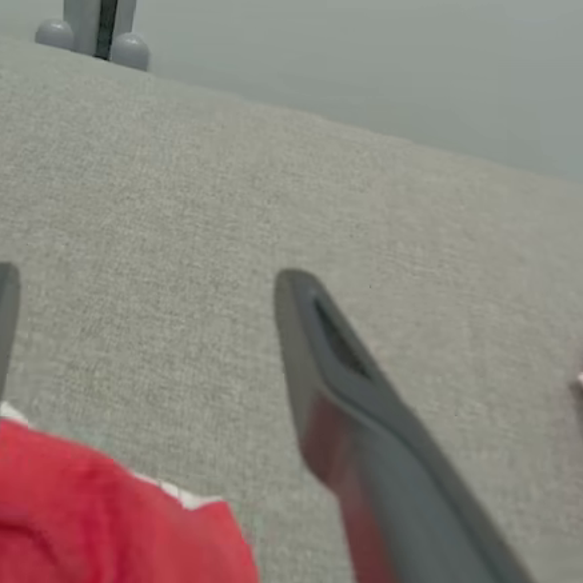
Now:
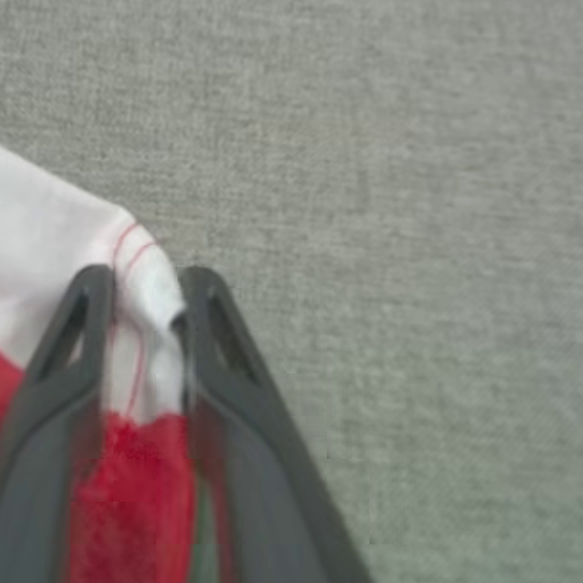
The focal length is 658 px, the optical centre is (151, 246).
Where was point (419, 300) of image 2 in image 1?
[327, 550]
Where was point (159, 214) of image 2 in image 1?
[179, 468]
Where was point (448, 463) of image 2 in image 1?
out of view
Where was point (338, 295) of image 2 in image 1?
[279, 538]
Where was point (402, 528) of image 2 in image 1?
out of view
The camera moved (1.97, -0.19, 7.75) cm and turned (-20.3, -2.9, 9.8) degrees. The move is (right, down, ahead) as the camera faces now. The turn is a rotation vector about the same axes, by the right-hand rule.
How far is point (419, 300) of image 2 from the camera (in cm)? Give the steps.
Match in image 1: (327, 550)
Lens distortion: small
Without the rotation = (327, 550) rotated by (20.3, 2.9, -9.8) degrees = (374, 268)
Shift in x = 374 − 419 = -45 px
Pixels from centre = 374 − 151 = 223 px
Depth = (focal length × move right − pixels from centre × move ahead) ÷ shift = (658 × 1.97 − 223 × 7.75) ÷ (-45) = (1296.26 − 1728.25) ÷ (-45) = -431.99 ÷ (-45) = 9.6 cm
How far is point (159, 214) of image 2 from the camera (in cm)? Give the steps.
Match in image 1: (179, 468)
Lens distortion: small
Without the rotation = (179, 468) rotated by (20.3, 2.9, -9.8) degrees = (227, 218)
Shift in x = 227 − 159 = 68 px
Pixels from centre = 227 − 151 = 76 px
Depth = (focal length × move right − pixels from centre × move ahead) ÷ shift = (658 × 1.97 − 76 × 7.75) ÷ 68 = (1296.26 − 589) ÷ 68 = 707.26 ÷ 68 = 10.4 cm
